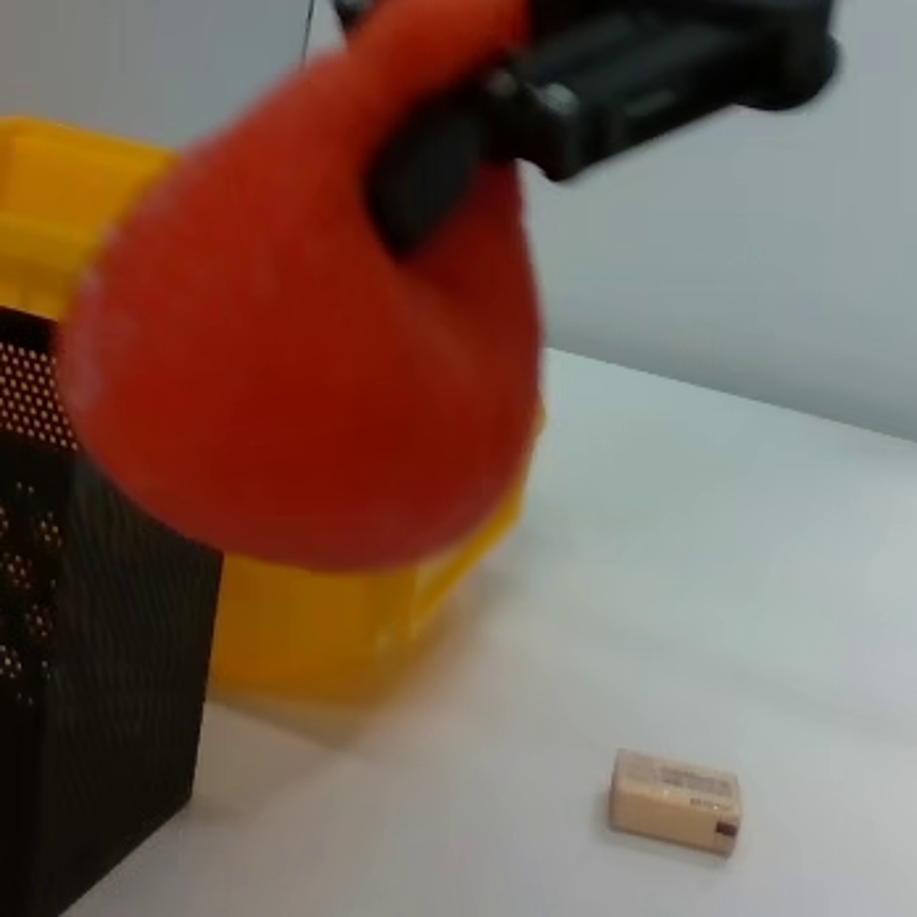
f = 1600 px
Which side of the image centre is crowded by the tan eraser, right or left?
right

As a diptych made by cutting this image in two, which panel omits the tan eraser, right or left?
left

